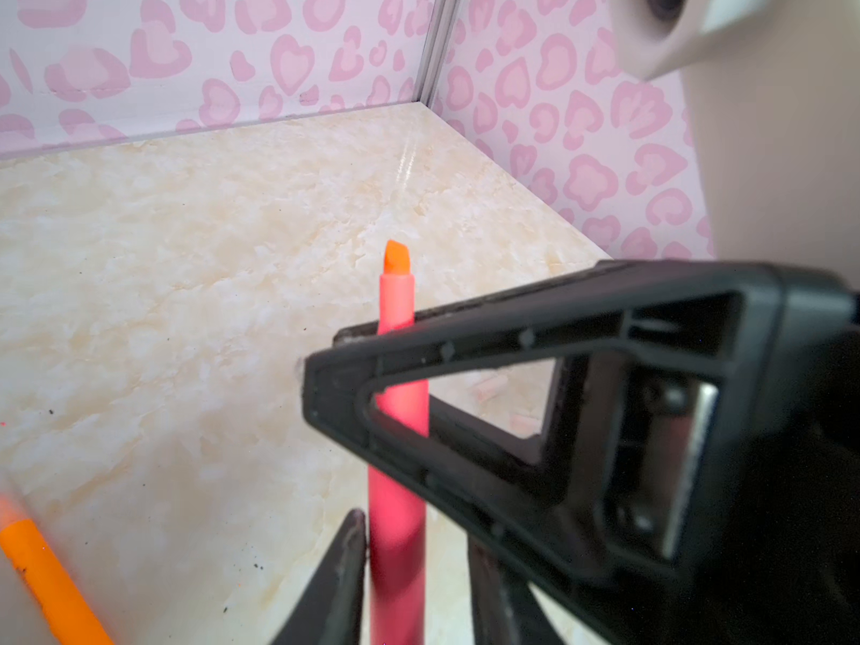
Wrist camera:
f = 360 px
The alignment correction needed for the orange pen at (40,572) in the gripper's own frame is 20.6 centimetres to the left and 11.7 centimetres down.
In the wrist camera image, pointing straight at the pink pen at (395,504) requires the gripper to move up.
The left-right offset of the pink pen at (395,504) with respect to the end effector is 0.4 centimetres to the left.
